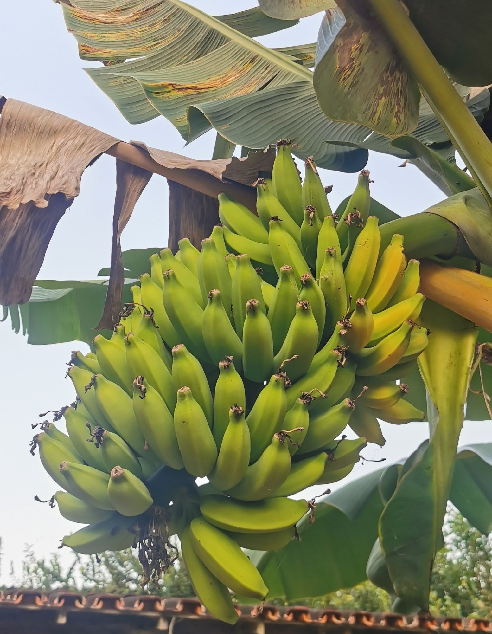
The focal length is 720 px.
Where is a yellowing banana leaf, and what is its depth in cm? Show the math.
Pixel: (429, 462)
Edges: (404, 599), (454, 315)
Span in the image = √((454 − 404)² + (599 − 315)²) = 288 px
True span ≈ 43.1 cm
Distance = focal length × true span / span in the image = 720 × 43.1 / 288 = 107.8 cm
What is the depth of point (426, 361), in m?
1.150
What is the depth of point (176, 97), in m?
1.395
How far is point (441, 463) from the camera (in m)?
1.096
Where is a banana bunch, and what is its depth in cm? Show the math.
Pixel: (240, 384)
Edges: (96, 551), (369, 197)
Span in the image = √((369 − 96)² + (551 − 197)²) = 447 px
True span ≈ 58.2 cm
Distance = focal length × true span / span in the image = 720 × 58.2 / 447 = 93.7 cm
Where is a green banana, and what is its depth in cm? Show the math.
Pixel: (253, 514)
Edges: (201, 511), (303, 514)
Span in the image = √((303 − 201)² + (514 − 511)²) = 102 px
True span ≈ 12.5 cm
Distance = focal length × true span / span in the image = 720 × 12.5 / 102 = 88.2 cm
